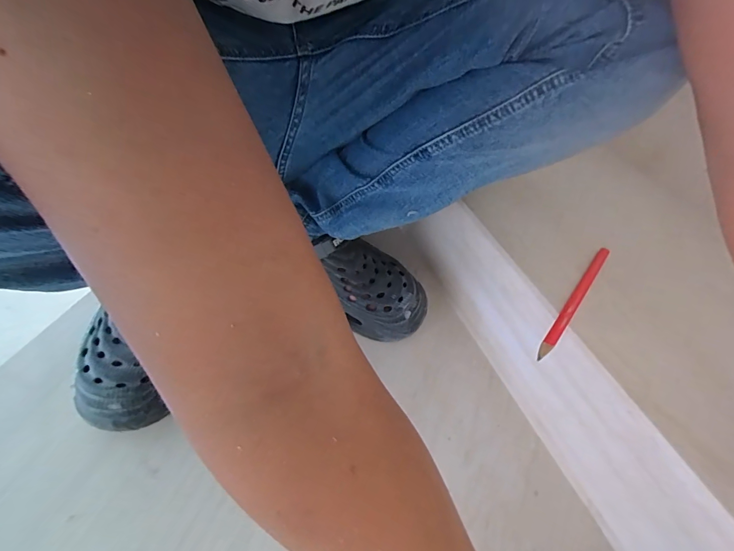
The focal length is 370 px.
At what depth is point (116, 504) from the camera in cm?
36.8

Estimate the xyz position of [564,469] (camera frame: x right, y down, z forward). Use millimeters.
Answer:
(221, 217, 409)

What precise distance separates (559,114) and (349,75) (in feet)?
0.58

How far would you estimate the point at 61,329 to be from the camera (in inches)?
18.81

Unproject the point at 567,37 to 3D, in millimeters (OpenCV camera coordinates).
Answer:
(134, -159, 245)

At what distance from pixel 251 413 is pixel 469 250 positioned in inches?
14.20

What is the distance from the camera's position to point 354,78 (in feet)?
1.07

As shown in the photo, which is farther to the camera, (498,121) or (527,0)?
(498,121)

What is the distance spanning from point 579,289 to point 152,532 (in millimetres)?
473

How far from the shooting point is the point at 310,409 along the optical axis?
0.531 ft

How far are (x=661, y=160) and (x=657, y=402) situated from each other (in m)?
0.35

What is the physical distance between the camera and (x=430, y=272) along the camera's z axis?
1.913ft

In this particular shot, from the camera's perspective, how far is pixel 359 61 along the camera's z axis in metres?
0.32

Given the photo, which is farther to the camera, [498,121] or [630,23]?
[498,121]

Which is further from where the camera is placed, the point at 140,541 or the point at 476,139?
the point at 140,541

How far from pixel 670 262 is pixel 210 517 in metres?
0.54

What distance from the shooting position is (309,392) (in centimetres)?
16.4

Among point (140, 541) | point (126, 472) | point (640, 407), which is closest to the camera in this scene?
point (640, 407)

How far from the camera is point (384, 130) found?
1.163ft

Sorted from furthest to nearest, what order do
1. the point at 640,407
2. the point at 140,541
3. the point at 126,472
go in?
the point at 126,472
the point at 140,541
the point at 640,407

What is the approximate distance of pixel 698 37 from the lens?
0.684 ft

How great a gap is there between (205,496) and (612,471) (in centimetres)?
39.8

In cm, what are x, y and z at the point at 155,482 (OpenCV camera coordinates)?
(-22.1, 21.6, 38.1)
